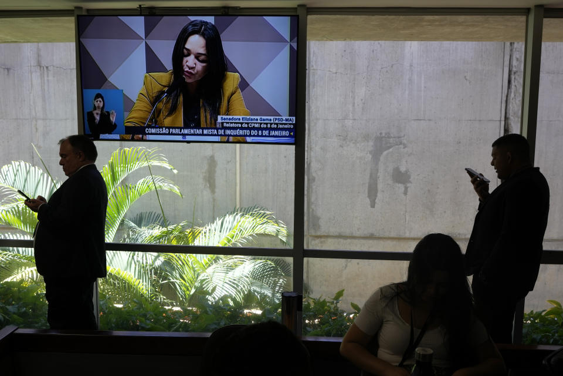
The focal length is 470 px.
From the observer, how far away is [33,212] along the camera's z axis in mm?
3891

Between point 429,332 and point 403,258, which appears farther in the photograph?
point 403,258

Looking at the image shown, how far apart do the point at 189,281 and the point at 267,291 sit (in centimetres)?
63

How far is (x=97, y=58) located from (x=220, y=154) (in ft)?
3.70

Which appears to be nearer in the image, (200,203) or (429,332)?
(429,332)

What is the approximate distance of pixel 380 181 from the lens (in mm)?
3695

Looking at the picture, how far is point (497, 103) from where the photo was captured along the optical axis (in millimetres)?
3564

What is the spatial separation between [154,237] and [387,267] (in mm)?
1843

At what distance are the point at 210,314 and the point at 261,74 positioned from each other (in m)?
1.85

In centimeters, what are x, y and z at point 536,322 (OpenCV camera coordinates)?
(197, 104, 364)

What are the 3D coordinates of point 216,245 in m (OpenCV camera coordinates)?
(-0.50, 0.44, 3.62)

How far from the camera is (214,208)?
12.3 feet

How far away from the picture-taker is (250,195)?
12.2 ft

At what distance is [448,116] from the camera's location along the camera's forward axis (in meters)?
3.61

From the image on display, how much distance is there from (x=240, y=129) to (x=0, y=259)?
7.58ft

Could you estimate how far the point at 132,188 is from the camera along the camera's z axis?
3.80m

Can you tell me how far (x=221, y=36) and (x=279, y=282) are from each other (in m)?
1.88

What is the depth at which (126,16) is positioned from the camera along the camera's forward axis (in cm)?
340

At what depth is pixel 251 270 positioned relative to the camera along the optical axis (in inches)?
145

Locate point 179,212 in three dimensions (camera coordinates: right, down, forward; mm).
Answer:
(-818, 194, 3768)
